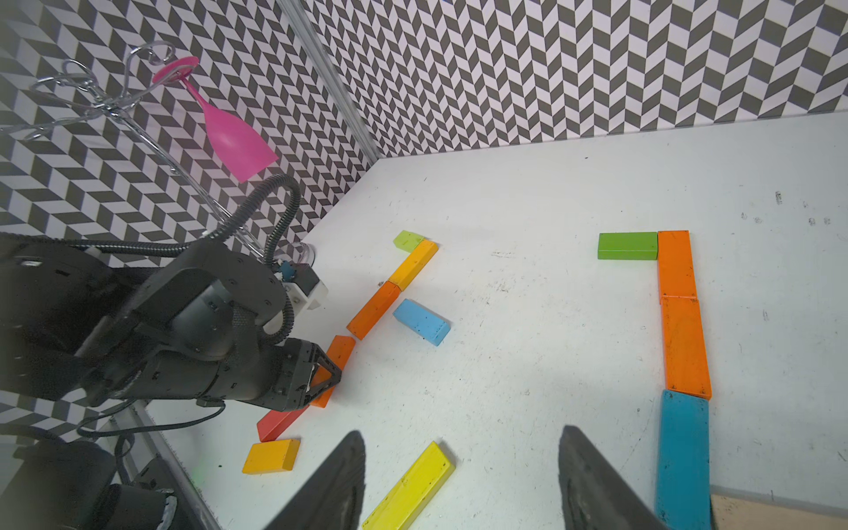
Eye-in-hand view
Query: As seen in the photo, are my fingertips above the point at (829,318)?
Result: No.
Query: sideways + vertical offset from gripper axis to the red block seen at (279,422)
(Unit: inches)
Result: Left 8.0 inches, down 8.7 inches.
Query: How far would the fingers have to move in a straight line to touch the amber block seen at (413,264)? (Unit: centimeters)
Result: 37.2 centimeters.
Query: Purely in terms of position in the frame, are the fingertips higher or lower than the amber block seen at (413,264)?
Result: Lower.
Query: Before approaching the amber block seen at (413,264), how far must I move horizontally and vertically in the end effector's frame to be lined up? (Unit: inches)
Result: Left 2.0 inches, down 4.1 inches.
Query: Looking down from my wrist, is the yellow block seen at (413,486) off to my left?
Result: Yes.
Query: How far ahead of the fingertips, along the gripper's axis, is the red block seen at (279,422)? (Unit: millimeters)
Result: 183 millimeters.
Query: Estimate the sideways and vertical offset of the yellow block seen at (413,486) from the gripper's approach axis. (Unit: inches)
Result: Left 1.2 inches, down 7.3 inches.
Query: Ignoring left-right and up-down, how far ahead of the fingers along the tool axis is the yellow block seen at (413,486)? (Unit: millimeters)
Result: 95 millimeters.
